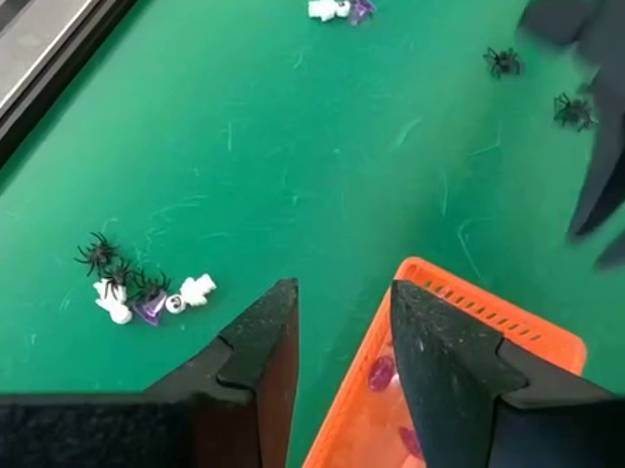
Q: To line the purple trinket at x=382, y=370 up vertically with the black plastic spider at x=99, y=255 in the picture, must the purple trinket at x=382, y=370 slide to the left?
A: yes
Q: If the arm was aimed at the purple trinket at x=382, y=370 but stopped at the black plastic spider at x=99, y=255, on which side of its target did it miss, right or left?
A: left
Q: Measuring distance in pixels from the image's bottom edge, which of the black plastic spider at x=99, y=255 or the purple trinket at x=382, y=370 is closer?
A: the purple trinket
